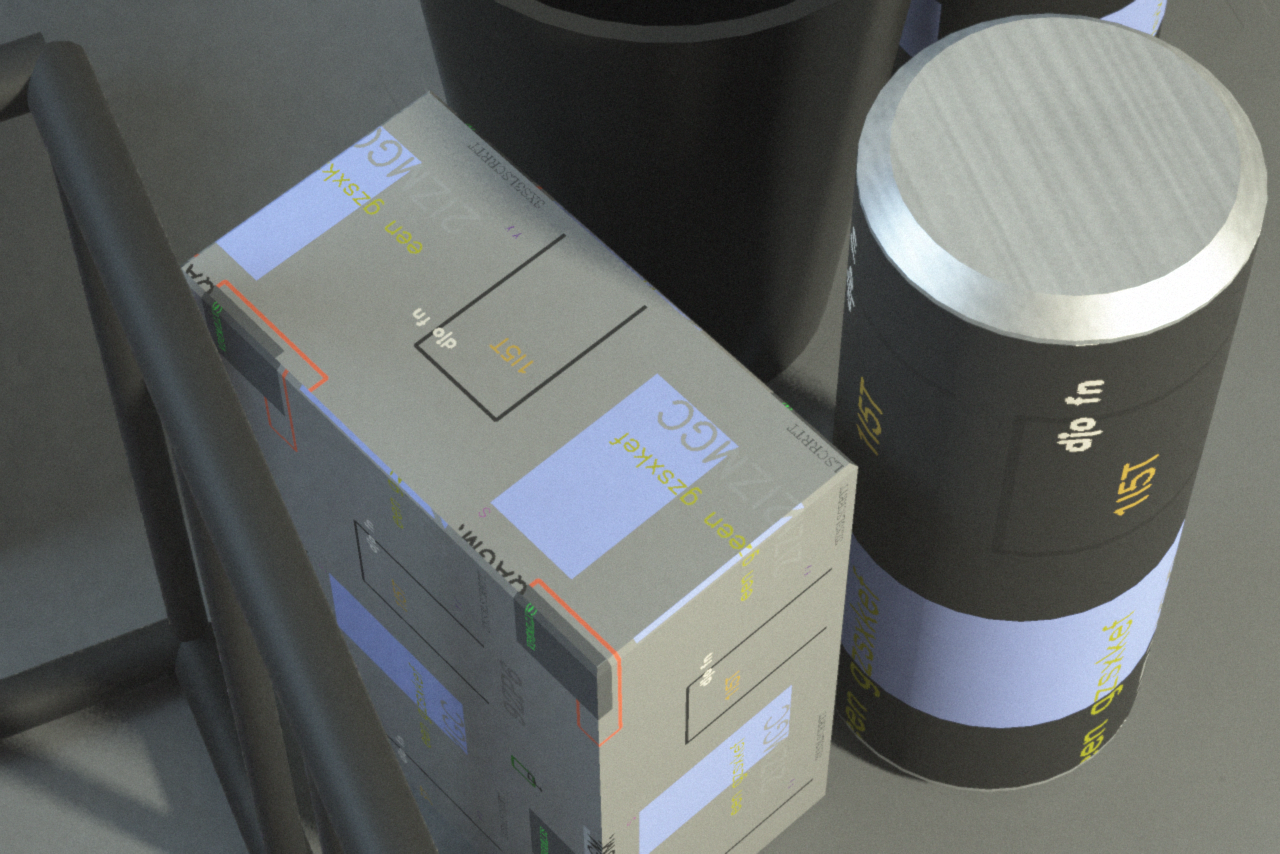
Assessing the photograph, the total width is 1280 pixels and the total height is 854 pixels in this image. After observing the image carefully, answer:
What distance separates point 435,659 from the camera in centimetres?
46.4

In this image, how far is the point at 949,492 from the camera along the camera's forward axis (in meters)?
0.441

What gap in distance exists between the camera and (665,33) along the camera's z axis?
1.484 ft

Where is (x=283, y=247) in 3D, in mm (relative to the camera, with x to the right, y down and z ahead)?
(-50, -25, 450)

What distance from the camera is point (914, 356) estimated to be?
421 millimetres

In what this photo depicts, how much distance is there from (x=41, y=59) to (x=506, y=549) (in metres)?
0.087

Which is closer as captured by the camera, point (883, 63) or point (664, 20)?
point (883, 63)

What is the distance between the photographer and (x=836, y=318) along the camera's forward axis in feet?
1.851

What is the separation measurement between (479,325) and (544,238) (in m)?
0.017

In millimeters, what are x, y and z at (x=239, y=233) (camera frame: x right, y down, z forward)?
(-56, -27, 451)

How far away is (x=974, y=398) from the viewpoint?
42.0 centimetres

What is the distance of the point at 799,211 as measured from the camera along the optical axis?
1.661 feet

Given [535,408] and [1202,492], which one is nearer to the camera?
[535,408]

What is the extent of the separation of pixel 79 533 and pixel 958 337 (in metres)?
0.189

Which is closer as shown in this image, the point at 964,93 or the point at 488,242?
the point at 964,93

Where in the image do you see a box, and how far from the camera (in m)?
[538,504], 0.427 m

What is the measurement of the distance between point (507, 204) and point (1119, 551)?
9.9 cm

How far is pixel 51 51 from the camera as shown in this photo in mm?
396
